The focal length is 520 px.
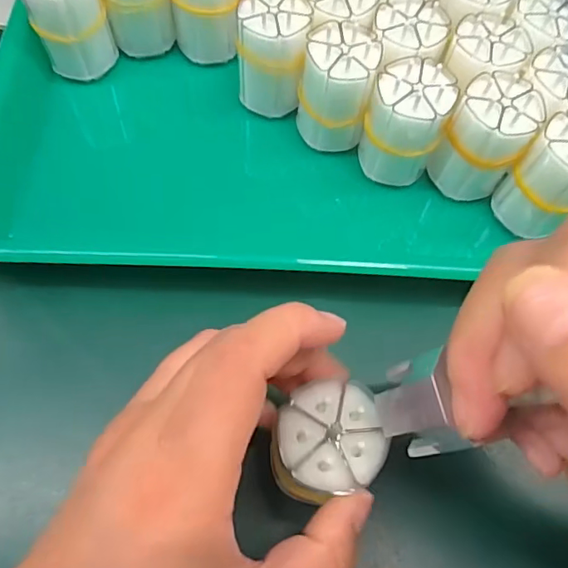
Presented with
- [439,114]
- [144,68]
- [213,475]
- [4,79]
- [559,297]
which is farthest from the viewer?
[144,68]

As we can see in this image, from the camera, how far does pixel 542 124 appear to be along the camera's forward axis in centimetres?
24.2

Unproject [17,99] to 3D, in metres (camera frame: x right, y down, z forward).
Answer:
(-0.147, -0.102, 0.289)

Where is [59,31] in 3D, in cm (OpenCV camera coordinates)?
(-12.1, -13.5, 28.0)

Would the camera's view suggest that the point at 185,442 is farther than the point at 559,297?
Yes

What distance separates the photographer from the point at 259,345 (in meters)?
0.15

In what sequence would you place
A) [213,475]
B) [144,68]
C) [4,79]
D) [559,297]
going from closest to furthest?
[559,297] < [213,475] < [4,79] < [144,68]

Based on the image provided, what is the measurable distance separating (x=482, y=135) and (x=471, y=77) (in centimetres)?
3.0

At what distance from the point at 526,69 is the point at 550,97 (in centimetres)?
2.0

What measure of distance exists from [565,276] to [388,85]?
0.17 m

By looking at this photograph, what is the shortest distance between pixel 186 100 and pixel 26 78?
95mm

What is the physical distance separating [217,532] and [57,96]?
0.27 m

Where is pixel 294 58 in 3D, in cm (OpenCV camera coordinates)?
(0.5, -11.5, 26.6)

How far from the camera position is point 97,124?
0.33m

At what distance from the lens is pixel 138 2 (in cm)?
29.3

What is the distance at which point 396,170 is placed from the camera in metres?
0.28

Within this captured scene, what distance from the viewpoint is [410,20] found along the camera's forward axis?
265mm

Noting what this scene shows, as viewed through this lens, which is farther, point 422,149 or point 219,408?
point 422,149

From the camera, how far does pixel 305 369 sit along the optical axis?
18.7cm

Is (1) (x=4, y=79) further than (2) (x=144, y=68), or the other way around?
(2) (x=144, y=68)

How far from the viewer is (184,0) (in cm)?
28.9

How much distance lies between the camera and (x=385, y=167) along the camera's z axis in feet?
0.92
